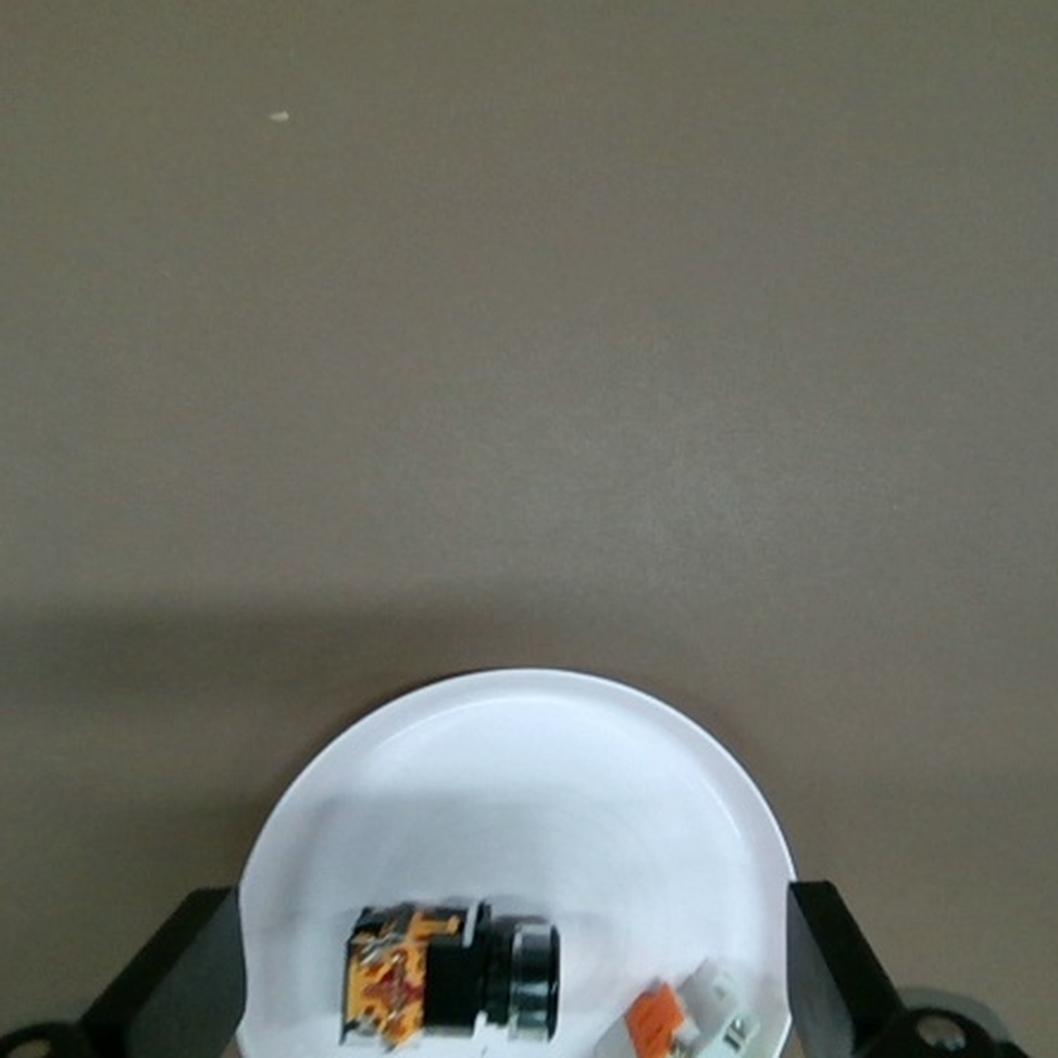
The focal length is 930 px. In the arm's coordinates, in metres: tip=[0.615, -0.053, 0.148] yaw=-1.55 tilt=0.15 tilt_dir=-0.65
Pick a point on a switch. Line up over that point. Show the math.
Switch: at (685, 1049)
Where the gripper would land: (499, 745)
Gap right in the image ≈ 0.057 m
Gap up in the image ≈ -0.094 m
Image right, in the arm's axes = (cos(yaw), sin(yaw)) = (cos(-1.55), sin(-1.55)) = (0.021, -1.000)
Image up, in the arm's axes = (-sin(yaw), cos(yaw)) = (1.000, 0.021)
Move = gap right × image right + gap up × image up = 0.057 × (0.021, -1.000) + (-0.094) × (1.000, 0.021) = (-0.093, -0.059) m
Target = tip + move = (0.615, -0.053) + (-0.093, -0.059) = (0.522, -0.112) m
Distance to move = √((-0.093)² + (-0.059)²) = 0.110 m
Already lined up (within 0.02 m)? 0.110 ≥ 0.02, so no
